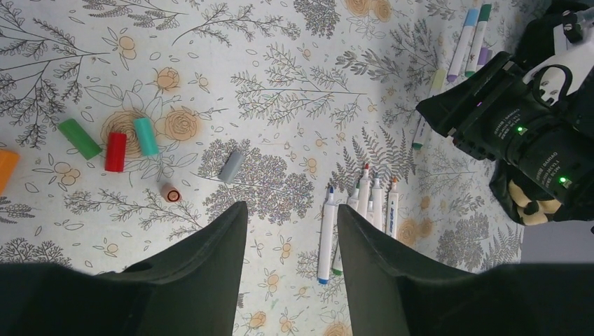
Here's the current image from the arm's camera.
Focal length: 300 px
[request] How far off are the gripper fingertips from the caps at pixel (115, 151)?
[reply] About 6.4 in straight-line.
